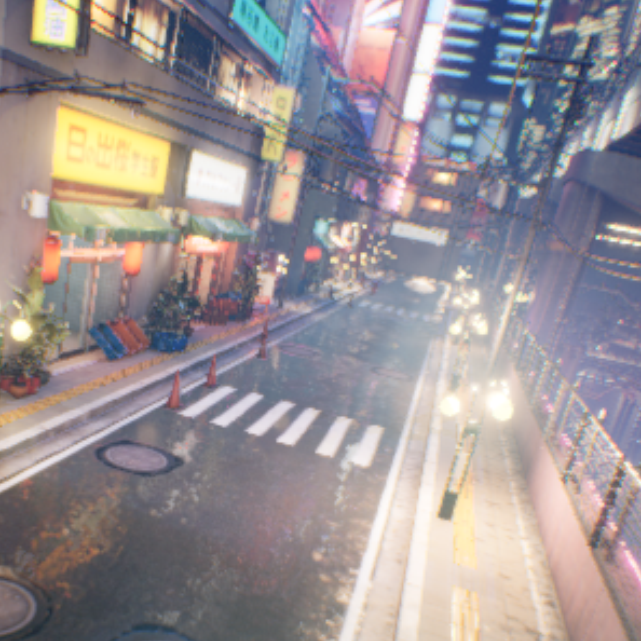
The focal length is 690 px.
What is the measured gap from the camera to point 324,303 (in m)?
37.6

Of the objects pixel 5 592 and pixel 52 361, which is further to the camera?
pixel 52 361

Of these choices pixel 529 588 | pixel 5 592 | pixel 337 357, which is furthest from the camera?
pixel 337 357

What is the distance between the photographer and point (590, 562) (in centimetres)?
840

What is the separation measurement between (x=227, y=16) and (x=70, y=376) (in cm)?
1153

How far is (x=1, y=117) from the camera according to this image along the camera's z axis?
451 inches

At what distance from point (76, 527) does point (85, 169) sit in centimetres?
866

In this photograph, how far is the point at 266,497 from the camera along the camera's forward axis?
1095 centimetres

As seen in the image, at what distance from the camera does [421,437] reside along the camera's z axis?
54.4 feet

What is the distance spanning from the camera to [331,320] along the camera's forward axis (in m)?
33.2

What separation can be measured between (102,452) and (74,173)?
6.17m

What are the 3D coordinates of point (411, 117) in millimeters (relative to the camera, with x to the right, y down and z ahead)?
(6667, -15550, 59734)

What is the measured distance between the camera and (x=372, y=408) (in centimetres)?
1828

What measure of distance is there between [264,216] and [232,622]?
29.6 metres

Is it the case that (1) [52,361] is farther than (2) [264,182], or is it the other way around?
(2) [264,182]

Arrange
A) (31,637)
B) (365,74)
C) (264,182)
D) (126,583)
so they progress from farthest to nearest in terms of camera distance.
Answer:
(365,74), (264,182), (126,583), (31,637)

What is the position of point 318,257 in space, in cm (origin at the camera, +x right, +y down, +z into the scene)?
(-39, -342, 4231)

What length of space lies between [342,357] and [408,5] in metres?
41.2

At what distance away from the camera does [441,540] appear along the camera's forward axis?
10381 millimetres

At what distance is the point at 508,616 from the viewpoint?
8561 millimetres

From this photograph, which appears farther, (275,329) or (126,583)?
(275,329)

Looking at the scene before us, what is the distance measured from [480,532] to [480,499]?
1.56 m

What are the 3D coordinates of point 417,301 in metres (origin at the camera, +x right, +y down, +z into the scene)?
(6.74, -1.03, 52.81)
